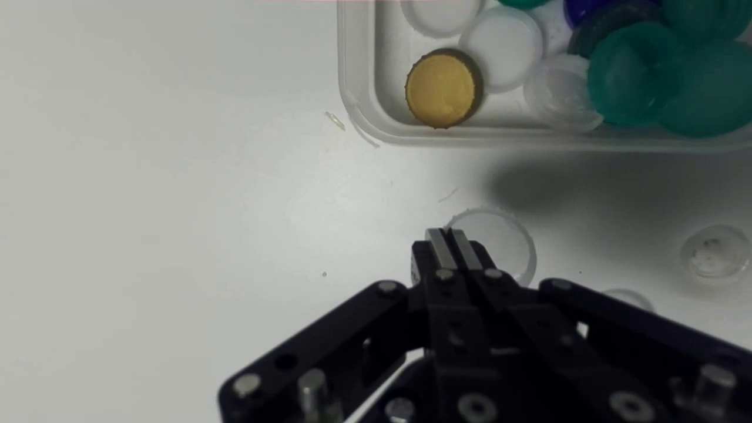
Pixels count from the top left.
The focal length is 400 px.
The camera sees the gold cap at a depth of 20.2 centimeters.
Width-wise, the gold cap comes in at 3.9 centimeters.
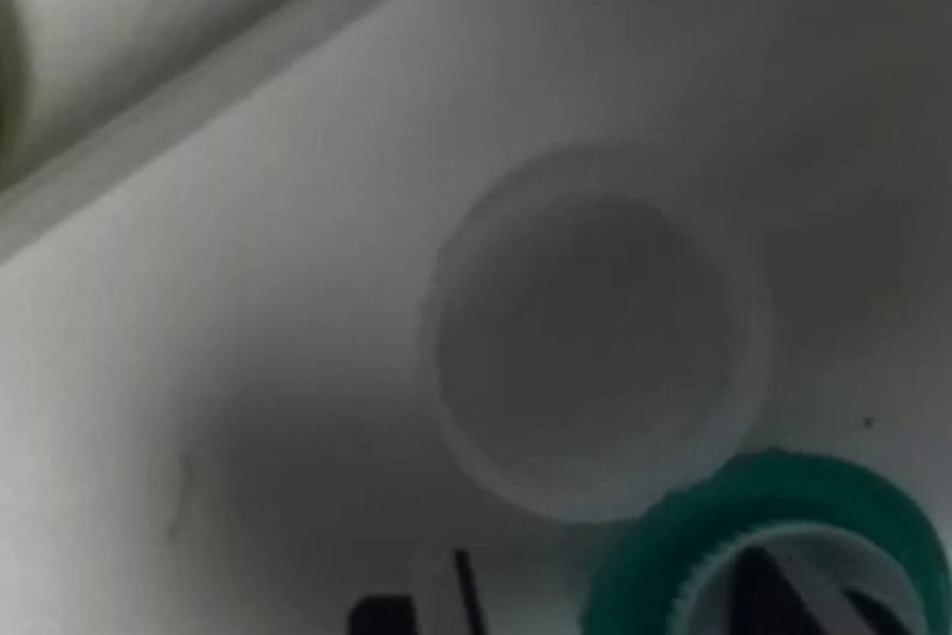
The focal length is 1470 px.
The camera sees the green cap at a depth of 17.4 centimeters.
Width-wise, the white disc comes in at 4.1 centimeters.
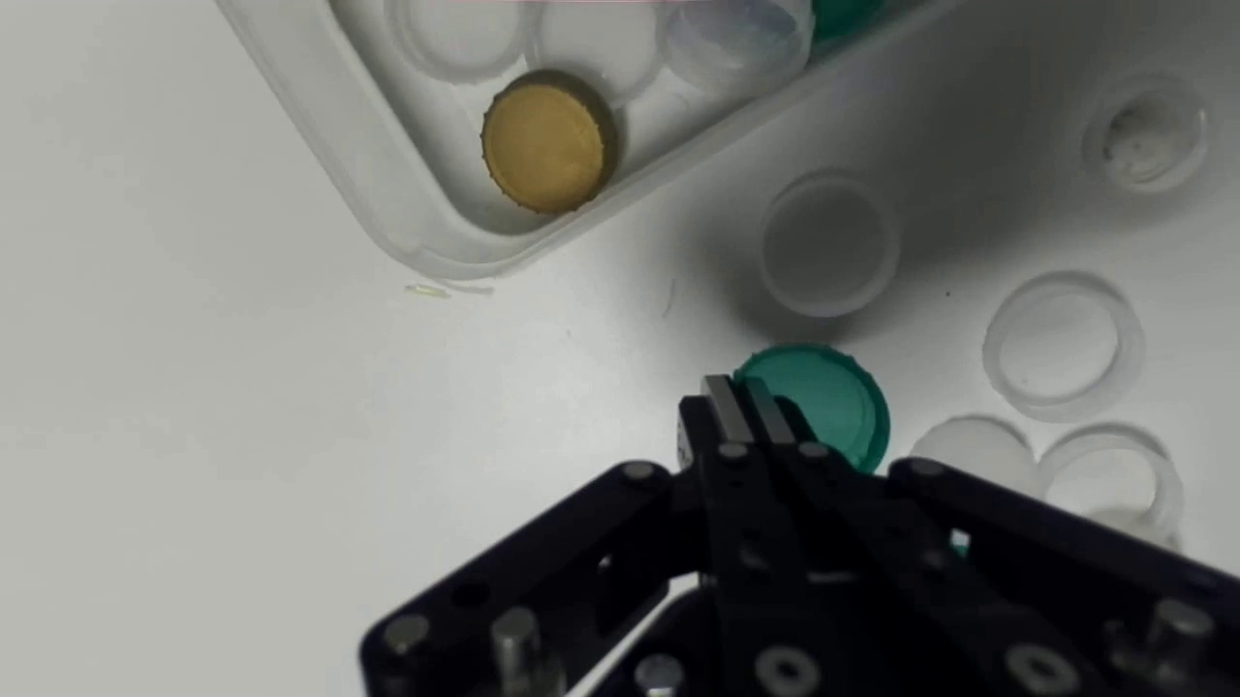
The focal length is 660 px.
The camera sees the gold cap at a depth of 18.6 centimeters.
